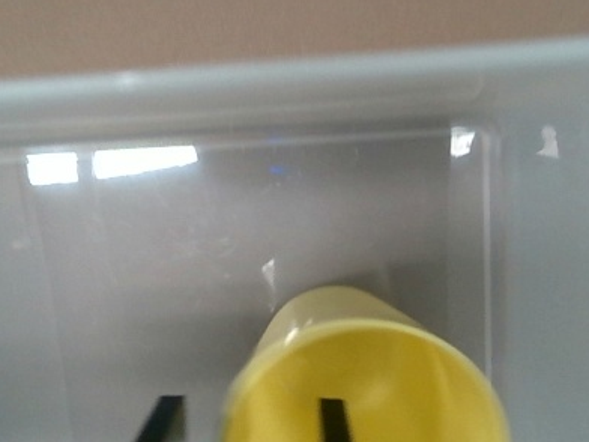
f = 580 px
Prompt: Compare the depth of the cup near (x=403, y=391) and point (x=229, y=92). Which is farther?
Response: The cup near (x=403, y=391).

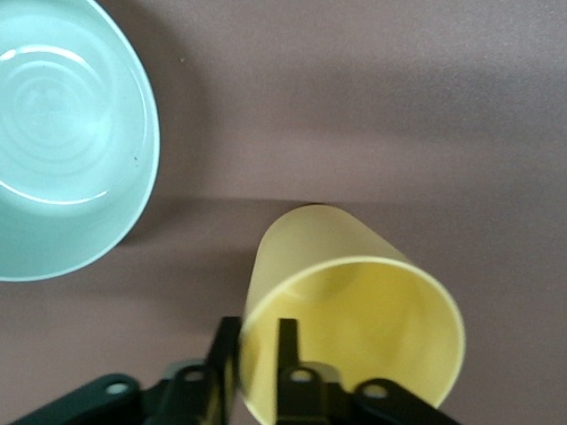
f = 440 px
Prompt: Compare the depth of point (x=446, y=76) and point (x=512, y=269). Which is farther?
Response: Point (x=512, y=269).

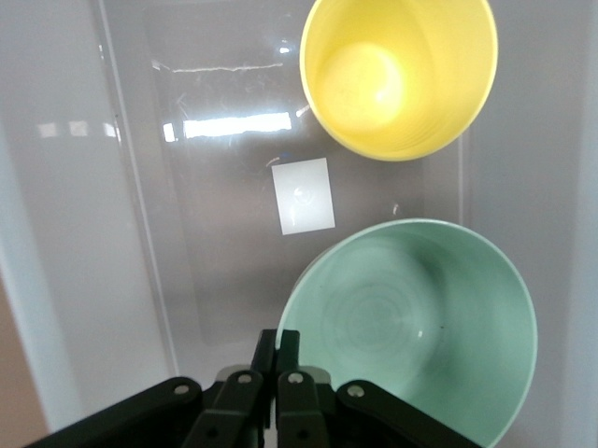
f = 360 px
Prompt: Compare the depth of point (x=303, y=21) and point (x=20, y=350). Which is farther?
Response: Point (x=20, y=350).

